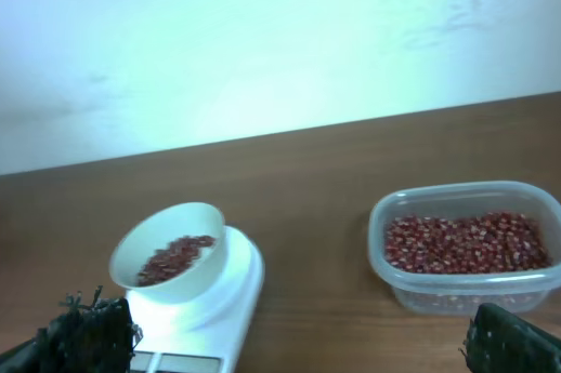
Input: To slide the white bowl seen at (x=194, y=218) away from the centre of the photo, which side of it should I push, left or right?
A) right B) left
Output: A)
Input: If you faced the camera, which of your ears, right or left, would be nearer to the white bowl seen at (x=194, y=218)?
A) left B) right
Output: B)
